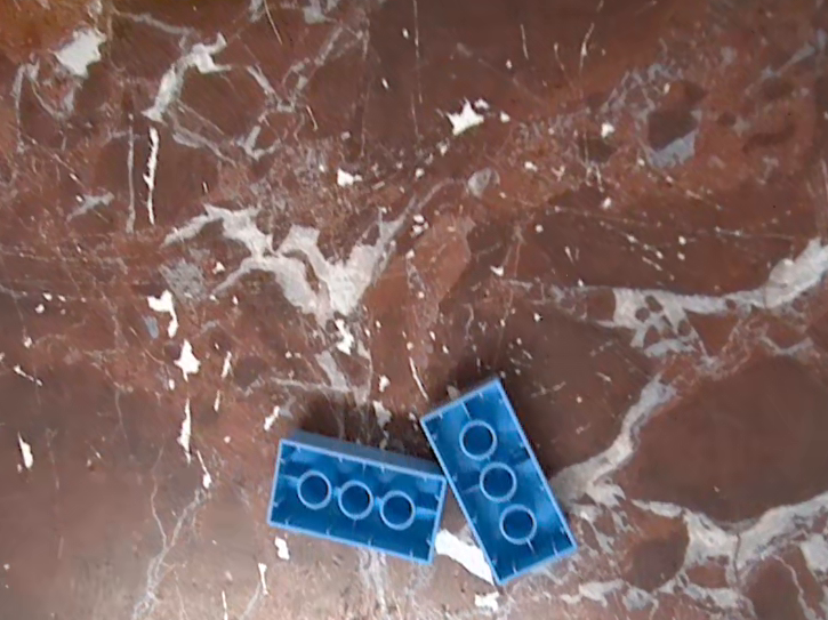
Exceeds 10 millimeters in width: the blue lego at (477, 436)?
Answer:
Yes.
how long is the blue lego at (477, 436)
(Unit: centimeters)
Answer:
Roughly 6.5 centimeters.
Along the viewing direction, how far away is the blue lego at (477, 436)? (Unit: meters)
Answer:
Roughly 0.284 meters.
